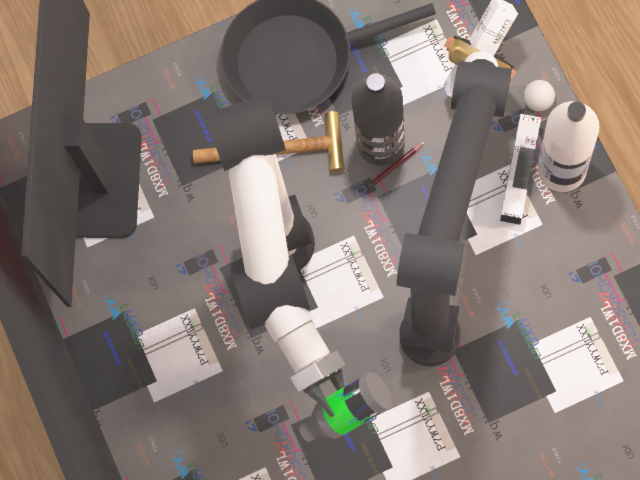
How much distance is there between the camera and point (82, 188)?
3078 millimetres

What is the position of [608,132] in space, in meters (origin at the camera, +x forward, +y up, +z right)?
(3.799, 0.244, 0.655)

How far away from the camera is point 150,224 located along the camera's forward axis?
120.52 inches

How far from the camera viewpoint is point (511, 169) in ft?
9.842

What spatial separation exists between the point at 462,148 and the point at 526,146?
15.83 inches

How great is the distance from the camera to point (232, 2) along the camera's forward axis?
3944 mm

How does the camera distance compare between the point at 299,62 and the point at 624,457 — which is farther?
the point at 299,62

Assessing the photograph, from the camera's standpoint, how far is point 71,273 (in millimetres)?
2883

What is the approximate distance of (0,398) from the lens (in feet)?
12.206

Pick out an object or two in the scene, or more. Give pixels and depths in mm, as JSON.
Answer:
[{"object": "hammer", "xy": [301, 145], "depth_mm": 3058}, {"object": "bottle", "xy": [348, 408], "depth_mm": 2591}]

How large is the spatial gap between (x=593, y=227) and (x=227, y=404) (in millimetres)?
728

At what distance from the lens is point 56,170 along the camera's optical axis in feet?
9.070

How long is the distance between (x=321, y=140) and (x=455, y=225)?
0.587 metres

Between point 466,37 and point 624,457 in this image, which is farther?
point 466,37

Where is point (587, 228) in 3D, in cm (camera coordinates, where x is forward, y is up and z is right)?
(300.7, 2.1, 48.1)

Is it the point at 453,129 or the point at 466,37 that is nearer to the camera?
the point at 453,129

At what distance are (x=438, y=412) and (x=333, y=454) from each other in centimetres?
19.8

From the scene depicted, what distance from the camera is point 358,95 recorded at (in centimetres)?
283.0
